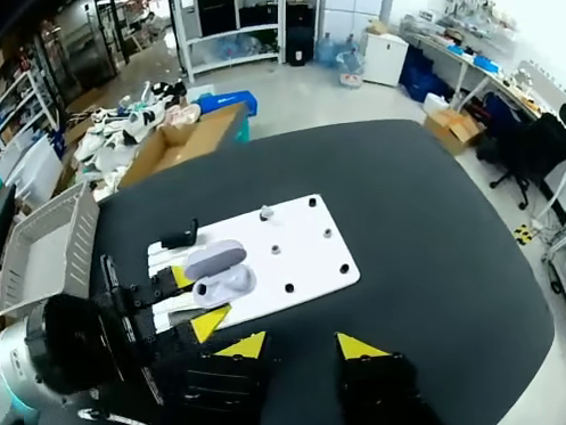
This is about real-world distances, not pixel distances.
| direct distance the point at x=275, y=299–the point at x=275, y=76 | 2.746 metres |
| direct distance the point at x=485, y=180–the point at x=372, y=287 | 2.024 metres |
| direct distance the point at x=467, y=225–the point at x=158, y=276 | 0.496 metres |
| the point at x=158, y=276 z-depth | 0.167 metres |
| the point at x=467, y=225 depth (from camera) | 0.365 metres |
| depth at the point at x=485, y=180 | 1.500 metres |
